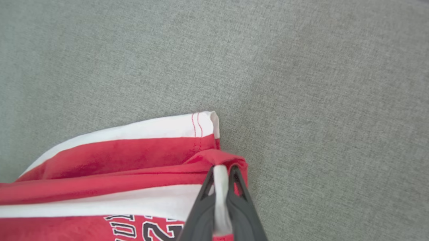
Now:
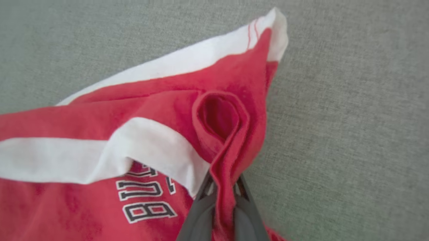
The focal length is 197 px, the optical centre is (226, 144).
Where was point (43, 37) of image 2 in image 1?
[31, 82]
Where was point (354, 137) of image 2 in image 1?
[266, 213]
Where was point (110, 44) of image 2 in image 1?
[85, 102]
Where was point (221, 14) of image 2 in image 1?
[173, 88]
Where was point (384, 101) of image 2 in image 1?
[293, 186]
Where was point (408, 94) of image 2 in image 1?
[315, 183]
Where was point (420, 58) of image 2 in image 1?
[332, 151]
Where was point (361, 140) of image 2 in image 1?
[271, 215]
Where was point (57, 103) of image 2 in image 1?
[49, 149]
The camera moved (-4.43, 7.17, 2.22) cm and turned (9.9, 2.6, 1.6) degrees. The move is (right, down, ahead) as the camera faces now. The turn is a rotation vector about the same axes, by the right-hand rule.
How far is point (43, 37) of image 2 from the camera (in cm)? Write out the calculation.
Match in image 1: (31, 82)
Lens distortion: too large to triangulate
Depth by eye: about 16.7 cm
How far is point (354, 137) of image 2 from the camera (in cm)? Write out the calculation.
Match in image 1: (266, 213)
Lens distortion: small
Corrected for the turn = (266, 213) rotated by (-9.9, -2.6, -1.6) degrees = (262, 252)
Parallax in y = 252 - 137 = 115 px
Pixels from centre = 252 - 144 = 108 px
Depth = (focal length * move down - pixels from centre * move ahead) / parallax = (197 * 7.17 - 108 * 2.22) / 115 = (1412.49 - 239.76) / 115 = 1172.73 / 115 = 10.2 cm
